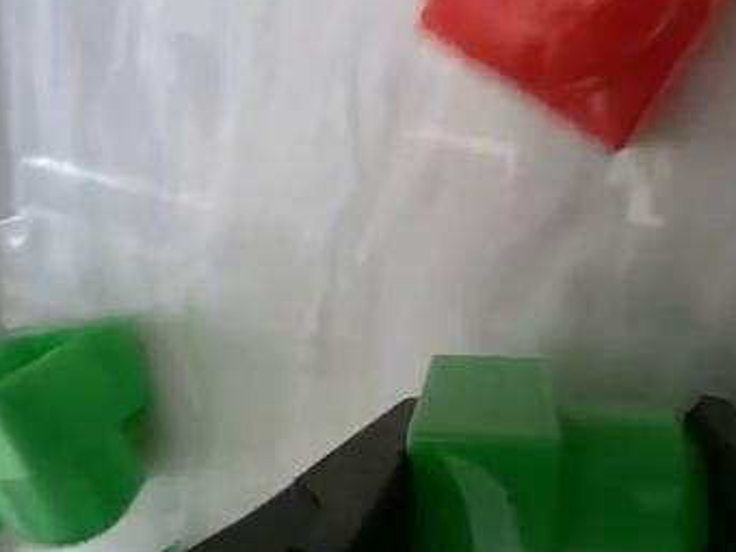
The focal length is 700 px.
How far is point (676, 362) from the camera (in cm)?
12.0
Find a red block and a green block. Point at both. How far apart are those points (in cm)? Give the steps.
Red block: pixel (579, 3), depth: about 7.8 cm
Green block: pixel (559, 490), depth: about 7.9 cm
Offset across the image: about 5.5 cm
Depth offset = 7.9 - 7.8 = 0.1 cm
Distance = sqrt(offset across the image^2 + depth offset^2) = sqrt(5.5^2 + 0.1^2) = 5.5 cm
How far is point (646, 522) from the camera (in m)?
0.08
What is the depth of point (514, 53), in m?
0.08
